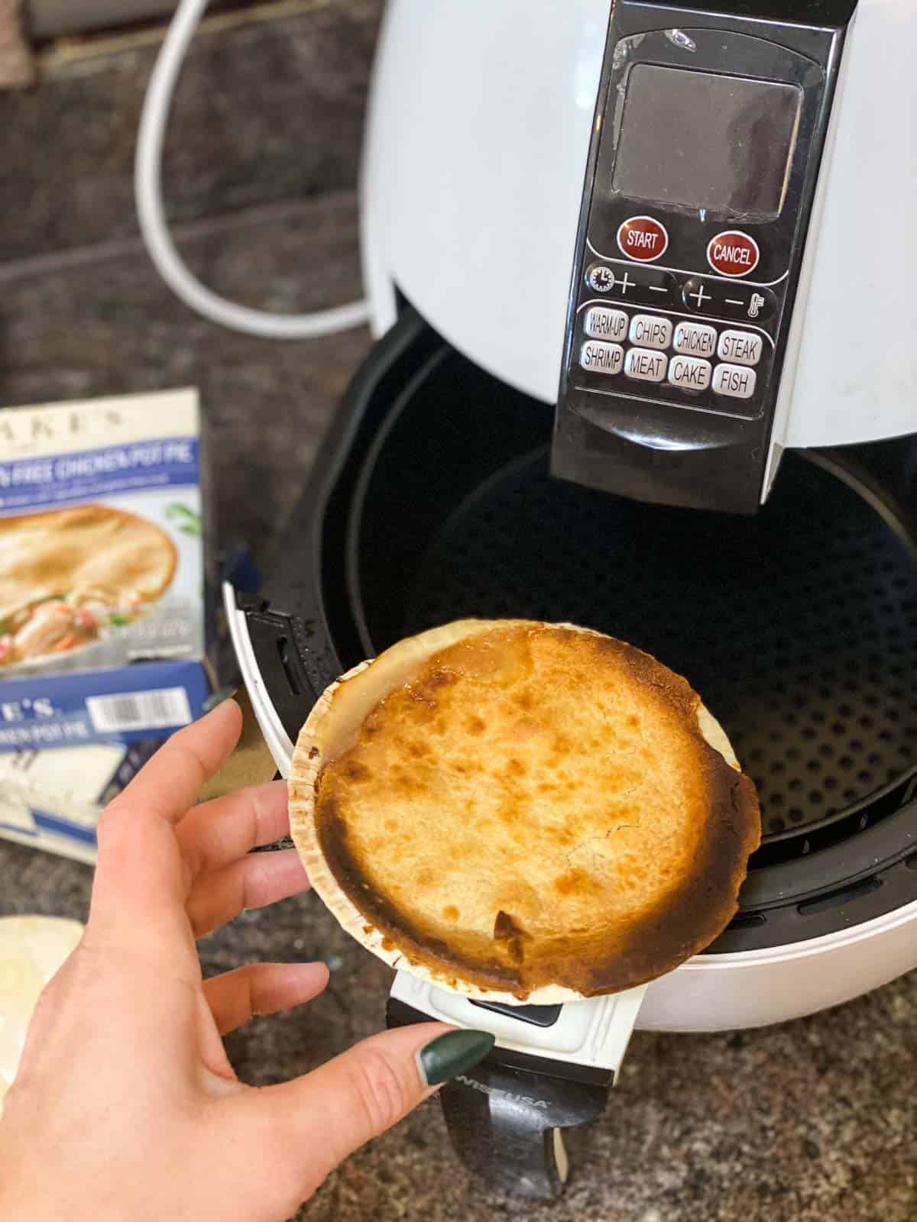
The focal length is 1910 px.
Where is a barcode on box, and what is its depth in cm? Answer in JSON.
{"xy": [138, 710], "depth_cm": 66.8}
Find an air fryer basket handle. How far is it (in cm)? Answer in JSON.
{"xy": [505, 1142], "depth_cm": 55.1}
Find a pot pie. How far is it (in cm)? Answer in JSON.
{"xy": [521, 810], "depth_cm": 53.7}
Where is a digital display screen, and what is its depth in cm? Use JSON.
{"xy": [706, 140], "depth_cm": 51.4}
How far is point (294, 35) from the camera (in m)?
0.80
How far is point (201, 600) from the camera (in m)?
0.67
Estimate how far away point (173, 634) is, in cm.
66.0
